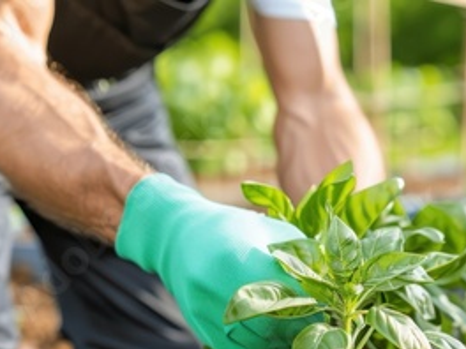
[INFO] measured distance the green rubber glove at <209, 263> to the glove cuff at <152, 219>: 0.3 ft.
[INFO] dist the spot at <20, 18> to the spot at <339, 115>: 1.3 ft.
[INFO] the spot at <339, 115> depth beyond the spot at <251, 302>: 1.6 ft.
